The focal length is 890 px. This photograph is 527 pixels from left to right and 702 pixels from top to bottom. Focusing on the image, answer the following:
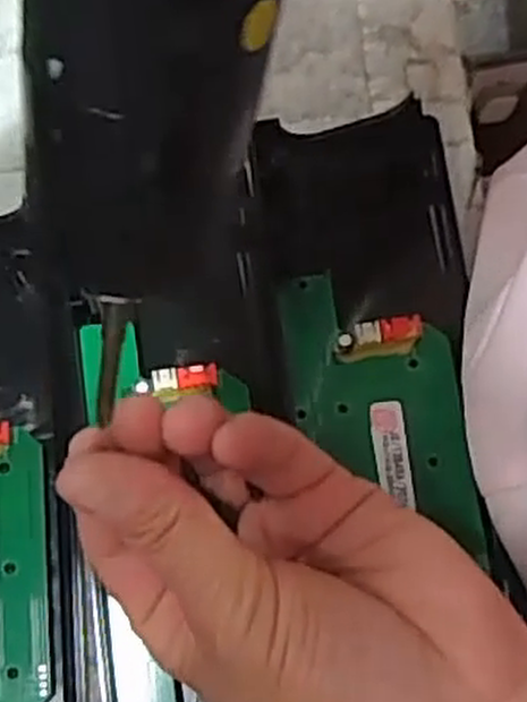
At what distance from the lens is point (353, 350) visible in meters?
0.304

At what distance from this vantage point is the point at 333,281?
0.319 m

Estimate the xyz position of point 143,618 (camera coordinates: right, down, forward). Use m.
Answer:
(-0.030, 0.068, 0.218)

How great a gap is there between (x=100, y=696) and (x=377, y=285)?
6.62 inches

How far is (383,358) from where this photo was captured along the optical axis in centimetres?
30.9

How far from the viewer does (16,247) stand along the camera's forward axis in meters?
0.322

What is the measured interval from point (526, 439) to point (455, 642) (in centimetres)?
6.2

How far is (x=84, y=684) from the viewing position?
27.8 centimetres

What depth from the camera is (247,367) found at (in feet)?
1.004

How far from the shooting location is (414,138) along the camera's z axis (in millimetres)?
335

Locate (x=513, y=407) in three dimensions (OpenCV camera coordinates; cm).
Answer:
(6.5, 1.6, 24.2)

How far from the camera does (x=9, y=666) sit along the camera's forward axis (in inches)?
10.56

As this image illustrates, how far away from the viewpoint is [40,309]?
319 millimetres

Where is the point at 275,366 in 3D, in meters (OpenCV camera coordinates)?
(0.004, 0.006, 0.307)
